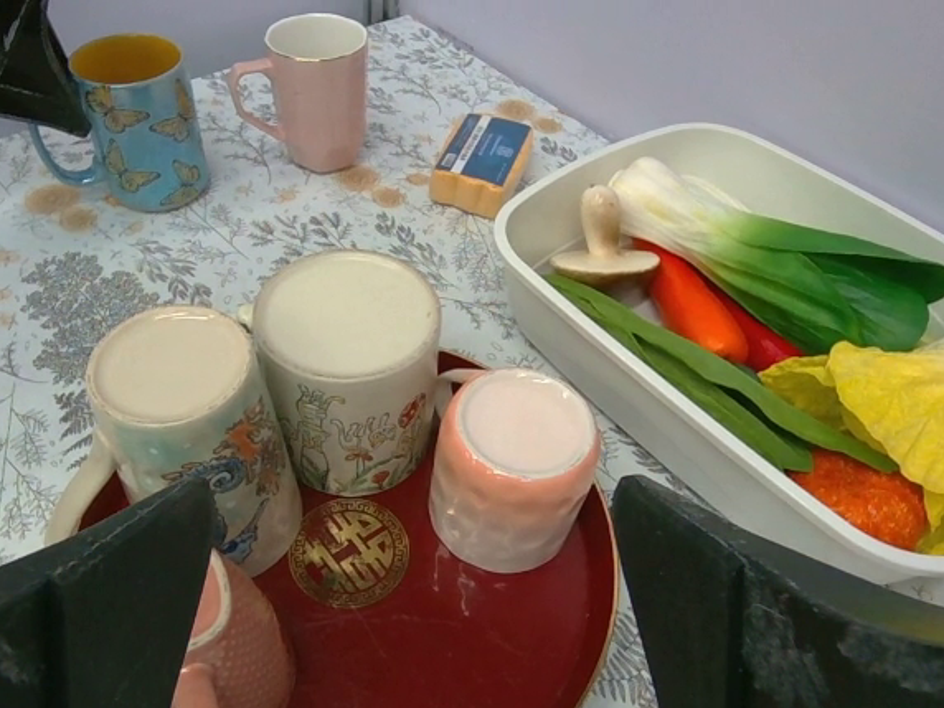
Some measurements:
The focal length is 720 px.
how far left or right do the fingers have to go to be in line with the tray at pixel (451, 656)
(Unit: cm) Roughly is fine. right: 2 centimetres
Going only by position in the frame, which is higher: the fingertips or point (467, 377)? point (467, 377)
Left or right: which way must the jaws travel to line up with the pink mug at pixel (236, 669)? left
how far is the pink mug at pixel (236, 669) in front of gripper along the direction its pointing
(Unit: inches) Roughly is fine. 1 inch
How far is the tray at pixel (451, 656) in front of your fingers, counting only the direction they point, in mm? 59 millimetres
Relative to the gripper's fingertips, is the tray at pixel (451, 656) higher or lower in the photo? lower
